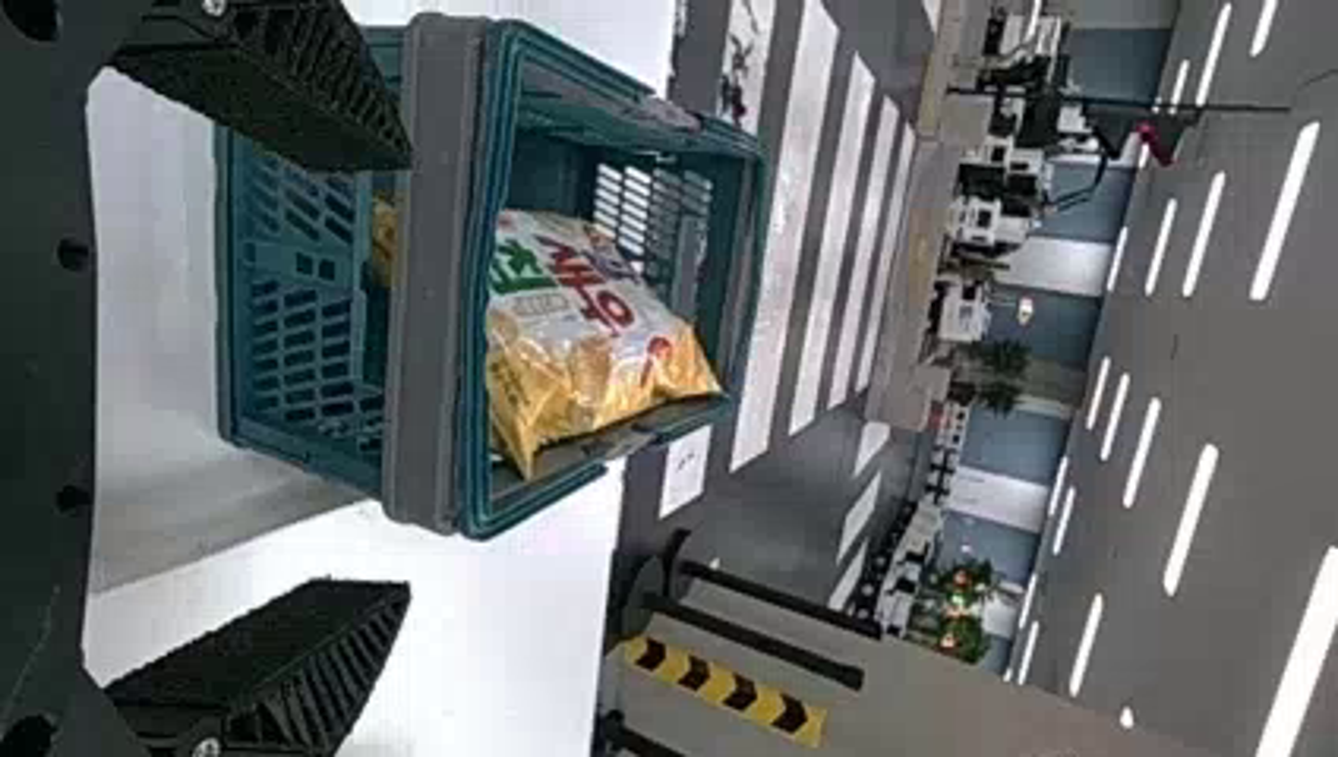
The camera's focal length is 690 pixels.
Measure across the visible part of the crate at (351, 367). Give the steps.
True size ≈ 34.6 cm
Edge pixels: (222, 275), (758, 275)
Size in the image = 758 - 222 = 536 px
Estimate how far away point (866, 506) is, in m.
7.898
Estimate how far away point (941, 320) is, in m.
8.569
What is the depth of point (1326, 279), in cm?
404.1
